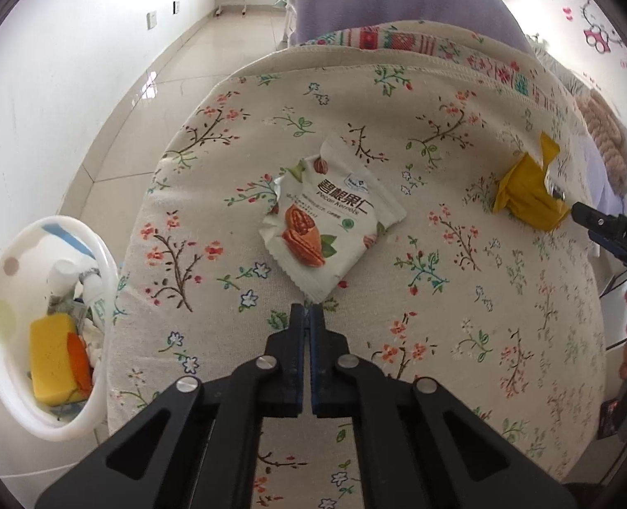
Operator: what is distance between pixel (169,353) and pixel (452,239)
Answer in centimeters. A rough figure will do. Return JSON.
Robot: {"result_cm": 20}
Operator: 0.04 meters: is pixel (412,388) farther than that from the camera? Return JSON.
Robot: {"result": true}
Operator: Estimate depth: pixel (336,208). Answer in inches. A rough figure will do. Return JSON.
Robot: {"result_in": 6}
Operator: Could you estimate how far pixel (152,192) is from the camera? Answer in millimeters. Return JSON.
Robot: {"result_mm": 143}
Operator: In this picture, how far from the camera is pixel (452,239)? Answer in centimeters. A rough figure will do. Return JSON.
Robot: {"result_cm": 18}
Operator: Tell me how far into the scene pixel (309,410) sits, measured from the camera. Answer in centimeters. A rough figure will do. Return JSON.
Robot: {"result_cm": 11}
